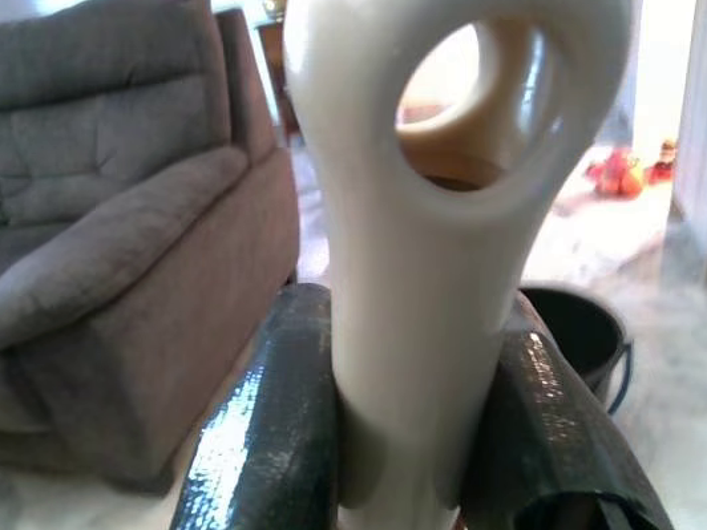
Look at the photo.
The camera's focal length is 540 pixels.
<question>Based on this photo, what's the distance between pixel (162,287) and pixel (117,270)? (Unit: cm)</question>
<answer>10.9 cm</answer>
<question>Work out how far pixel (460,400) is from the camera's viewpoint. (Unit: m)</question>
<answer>0.064 m</answer>
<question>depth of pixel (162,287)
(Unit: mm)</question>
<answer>994 mm</answer>
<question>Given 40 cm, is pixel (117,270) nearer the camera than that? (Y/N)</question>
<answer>N</answer>
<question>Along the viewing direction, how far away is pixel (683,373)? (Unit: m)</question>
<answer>1.120 m</answer>
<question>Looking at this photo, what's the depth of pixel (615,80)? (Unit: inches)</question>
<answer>2.6 in</answer>
